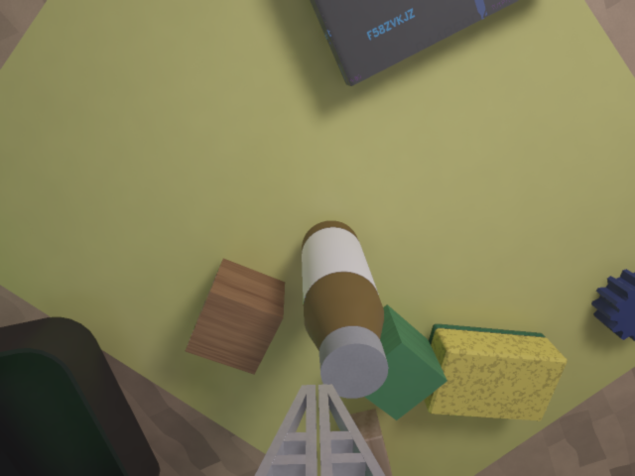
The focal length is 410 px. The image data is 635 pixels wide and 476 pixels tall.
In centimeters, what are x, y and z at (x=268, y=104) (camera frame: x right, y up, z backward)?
(-3.2, 8.6, -26.9)

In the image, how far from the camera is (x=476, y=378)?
31.7 centimetres

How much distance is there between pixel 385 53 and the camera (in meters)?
0.235

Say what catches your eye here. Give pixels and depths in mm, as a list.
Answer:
- sponge [494,372]: 315 mm
- block [238,317]: 270 mm
- bottle [342,310]: 199 mm
- tray [56,410]: 350 mm

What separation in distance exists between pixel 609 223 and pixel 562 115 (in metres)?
0.096

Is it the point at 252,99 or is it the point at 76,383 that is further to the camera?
the point at 76,383

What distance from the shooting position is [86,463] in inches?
14.77

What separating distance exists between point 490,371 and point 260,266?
0.192m

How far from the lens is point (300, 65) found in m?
0.261

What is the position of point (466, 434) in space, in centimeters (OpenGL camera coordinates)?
(14.0, -18.5, -38.9)

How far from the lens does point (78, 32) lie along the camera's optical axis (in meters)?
0.248

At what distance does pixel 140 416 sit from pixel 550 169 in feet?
1.267

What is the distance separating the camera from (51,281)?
30.8 centimetres

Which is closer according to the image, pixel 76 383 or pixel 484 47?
pixel 484 47

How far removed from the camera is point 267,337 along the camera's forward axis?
27.7 centimetres

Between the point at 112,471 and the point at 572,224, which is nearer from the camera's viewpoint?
the point at 572,224

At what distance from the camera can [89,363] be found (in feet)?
1.034

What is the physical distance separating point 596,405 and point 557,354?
4.57 inches
